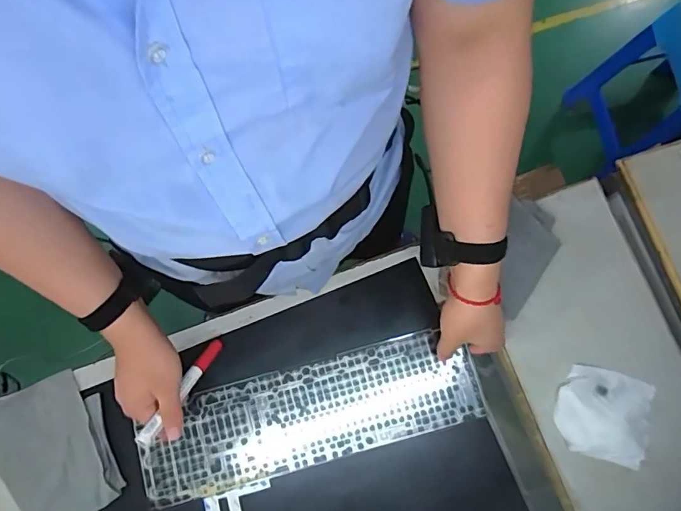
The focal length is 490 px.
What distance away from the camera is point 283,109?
0.31 m

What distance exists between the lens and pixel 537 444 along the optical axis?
1.979 ft

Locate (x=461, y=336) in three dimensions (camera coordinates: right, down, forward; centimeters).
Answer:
(13.4, 9.0, 53.6)

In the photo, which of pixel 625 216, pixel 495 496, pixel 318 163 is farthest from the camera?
pixel 625 216

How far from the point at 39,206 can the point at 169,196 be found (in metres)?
0.19

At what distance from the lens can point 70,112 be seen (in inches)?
9.57

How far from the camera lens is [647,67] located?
1.56m

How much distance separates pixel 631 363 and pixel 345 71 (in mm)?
548

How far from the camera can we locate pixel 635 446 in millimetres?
582

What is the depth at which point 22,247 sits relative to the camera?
0.42m

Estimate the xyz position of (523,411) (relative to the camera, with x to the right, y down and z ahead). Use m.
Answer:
(0.231, 0.197, 0.608)

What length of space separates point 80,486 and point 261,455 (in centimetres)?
22.0

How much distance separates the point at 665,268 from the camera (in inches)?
25.44

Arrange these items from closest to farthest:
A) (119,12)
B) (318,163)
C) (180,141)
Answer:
(119,12) → (180,141) → (318,163)

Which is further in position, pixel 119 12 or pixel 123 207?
pixel 123 207

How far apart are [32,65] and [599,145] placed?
151.3 cm

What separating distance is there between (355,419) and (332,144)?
1.248 ft

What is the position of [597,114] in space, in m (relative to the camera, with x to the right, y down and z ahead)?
(0.743, -0.406, 1.410)

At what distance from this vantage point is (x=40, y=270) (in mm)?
441

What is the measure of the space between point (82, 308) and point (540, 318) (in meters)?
0.54

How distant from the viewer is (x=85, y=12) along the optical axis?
0.683 ft

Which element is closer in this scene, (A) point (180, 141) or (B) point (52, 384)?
(A) point (180, 141)

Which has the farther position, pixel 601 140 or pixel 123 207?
pixel 601 140
